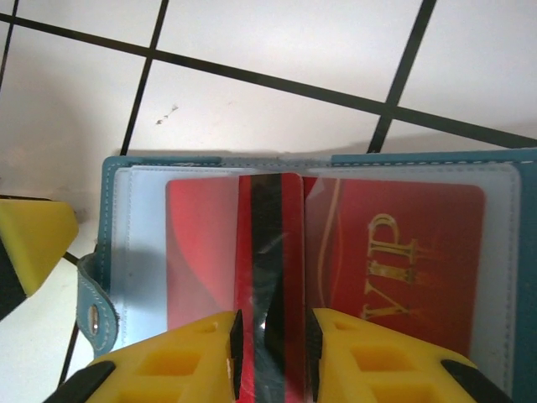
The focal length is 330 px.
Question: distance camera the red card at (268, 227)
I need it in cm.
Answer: Maybe 9.6 cm.

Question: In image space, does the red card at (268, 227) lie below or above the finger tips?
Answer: The red card at (268, 227) appears above the finger tips in the photo.

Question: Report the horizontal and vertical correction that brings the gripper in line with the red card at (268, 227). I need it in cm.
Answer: The move is 0.2 cm left and 2.3 cm up.

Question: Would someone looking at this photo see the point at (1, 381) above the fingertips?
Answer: No.

